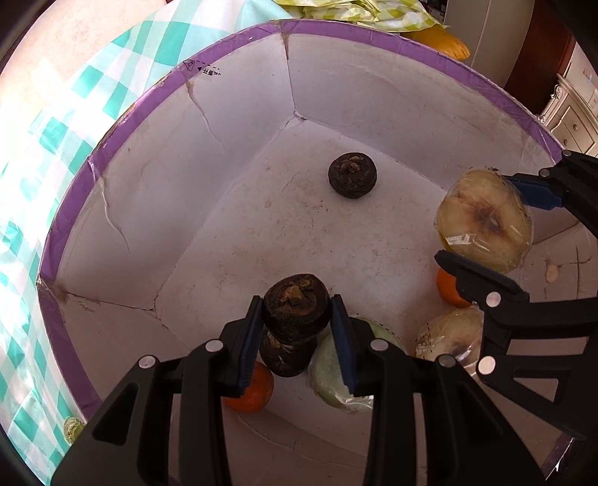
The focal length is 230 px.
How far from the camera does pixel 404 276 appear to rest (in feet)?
0.523

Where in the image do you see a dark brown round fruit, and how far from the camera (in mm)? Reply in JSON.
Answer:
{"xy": [296, 308], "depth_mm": 107}

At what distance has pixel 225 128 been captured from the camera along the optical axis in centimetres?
15.6

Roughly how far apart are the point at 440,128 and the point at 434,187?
6.0 cm

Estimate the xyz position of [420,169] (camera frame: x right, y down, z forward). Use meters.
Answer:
(0.114, -0.071, 0.184)

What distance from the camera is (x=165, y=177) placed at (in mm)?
132

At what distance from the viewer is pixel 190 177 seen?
5.94 inches

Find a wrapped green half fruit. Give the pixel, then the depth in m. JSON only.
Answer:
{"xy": [331, 369], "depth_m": 0.111}

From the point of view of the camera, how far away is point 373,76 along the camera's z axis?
130 millimetres

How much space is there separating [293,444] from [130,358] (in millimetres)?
114

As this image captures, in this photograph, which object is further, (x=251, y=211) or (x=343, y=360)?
(x=251, y=211)

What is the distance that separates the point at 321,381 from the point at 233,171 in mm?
173

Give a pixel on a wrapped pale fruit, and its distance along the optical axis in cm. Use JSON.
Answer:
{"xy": [450, 334], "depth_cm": 11.4}

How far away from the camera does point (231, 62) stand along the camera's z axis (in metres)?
0.120

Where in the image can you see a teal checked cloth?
(45, 149)

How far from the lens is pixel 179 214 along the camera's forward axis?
0.515 feet

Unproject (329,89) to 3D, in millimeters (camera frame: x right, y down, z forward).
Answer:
(27, -133, 162)

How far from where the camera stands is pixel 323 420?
0.131 m

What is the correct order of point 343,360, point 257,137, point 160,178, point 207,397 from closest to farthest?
1. point 207,397
2. point 343,360
3. point 160,178
4. point 257,137

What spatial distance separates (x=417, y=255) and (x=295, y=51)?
0.191m

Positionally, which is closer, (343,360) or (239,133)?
(343,360)
